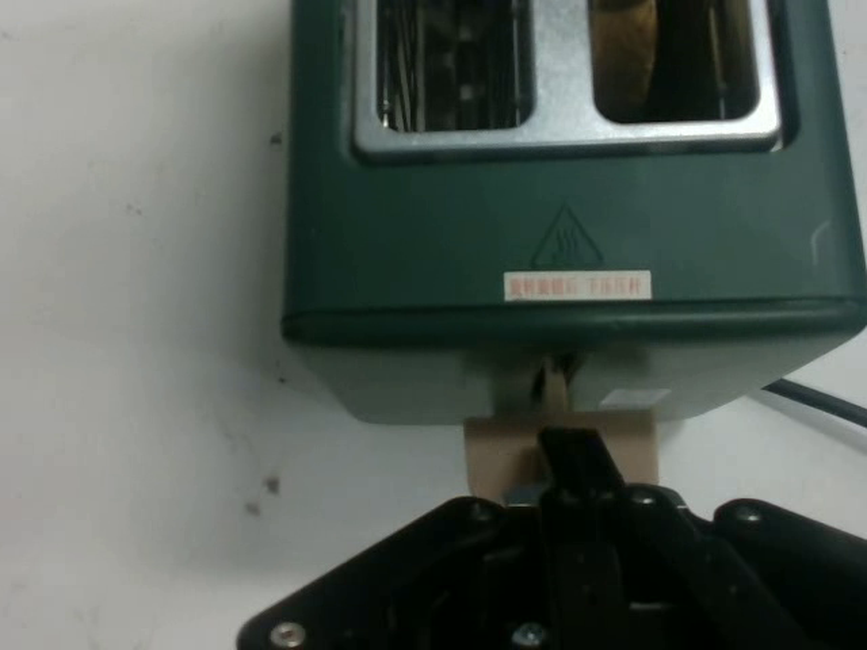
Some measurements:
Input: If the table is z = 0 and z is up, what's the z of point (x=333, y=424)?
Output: 0.0 cm
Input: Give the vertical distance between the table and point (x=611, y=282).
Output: 16.5 cm
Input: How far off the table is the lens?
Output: 33.1 cm
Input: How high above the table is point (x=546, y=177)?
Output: 16.6 cm
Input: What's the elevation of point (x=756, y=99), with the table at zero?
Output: 16.6 cm
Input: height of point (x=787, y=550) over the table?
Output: 19.5 cm
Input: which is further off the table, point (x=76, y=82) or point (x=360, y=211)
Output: point (x=360, y=211)
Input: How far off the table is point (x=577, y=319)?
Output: 16.3 cm
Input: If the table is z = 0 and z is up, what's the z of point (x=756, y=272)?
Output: 16.5 cm
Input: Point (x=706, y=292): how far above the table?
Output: 16.5 cm
